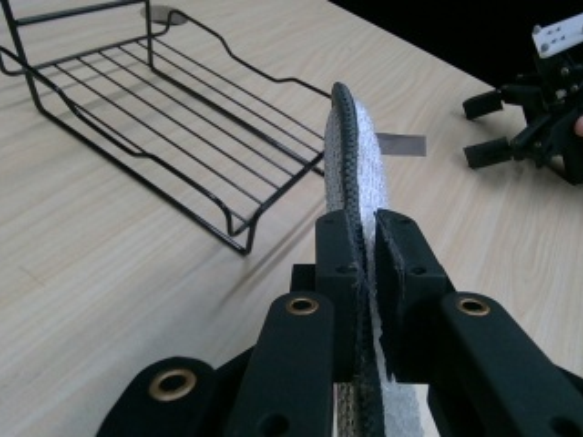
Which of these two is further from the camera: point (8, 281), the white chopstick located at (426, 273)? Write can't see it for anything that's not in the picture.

can't see it

